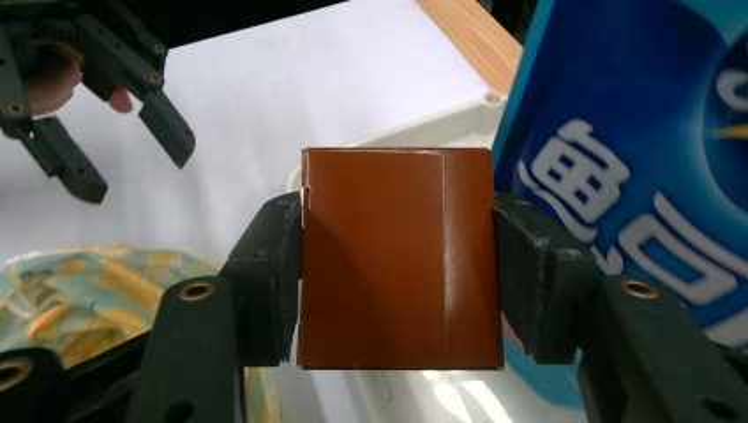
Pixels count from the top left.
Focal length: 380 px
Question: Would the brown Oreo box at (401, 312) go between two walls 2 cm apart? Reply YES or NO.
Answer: NO.

